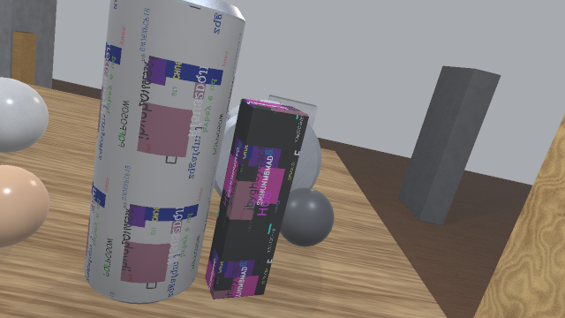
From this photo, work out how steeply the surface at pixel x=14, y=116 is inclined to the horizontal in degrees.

76

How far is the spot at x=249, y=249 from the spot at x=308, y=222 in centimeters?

6

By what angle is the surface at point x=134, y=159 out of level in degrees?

90

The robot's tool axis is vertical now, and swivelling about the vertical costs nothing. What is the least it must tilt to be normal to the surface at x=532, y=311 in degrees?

90

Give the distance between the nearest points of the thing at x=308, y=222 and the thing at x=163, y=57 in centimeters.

6

